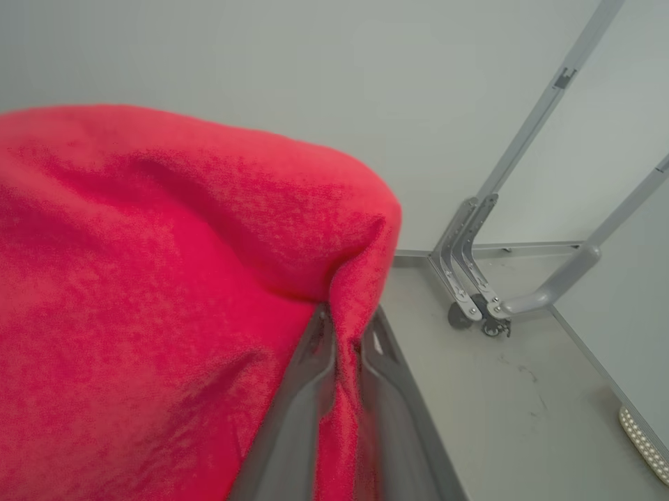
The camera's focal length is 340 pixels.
- Which is farther from the spot the photo was taken from, the spot at (393, 81) or the spot at (550, 147)?
- the spot at (550, 147)
- depth of the spot at (70, 67)
Use metres. No need to be exact.
- 0.43 m
- Distance of the spot at (572, 234) relative to the spot at (20, 56) in metres? No need to be exact.
- 1.24 m
- The spot at (474, 451) is how far from the camera in metres? No need to be exact.
- 0.53 m
